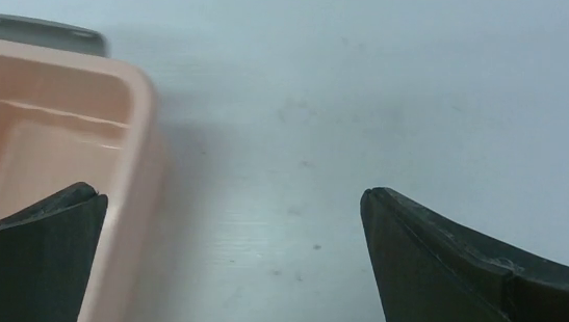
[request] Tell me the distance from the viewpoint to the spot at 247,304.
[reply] roughly 38cm
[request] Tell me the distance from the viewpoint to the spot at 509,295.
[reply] roughly 8cm
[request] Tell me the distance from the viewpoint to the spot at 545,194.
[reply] roughly 40cm
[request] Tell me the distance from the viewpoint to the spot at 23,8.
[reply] roughly 45cm
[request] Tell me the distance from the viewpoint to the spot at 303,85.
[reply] roughly 43cm
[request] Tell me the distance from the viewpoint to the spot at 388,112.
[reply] roughly 42cm
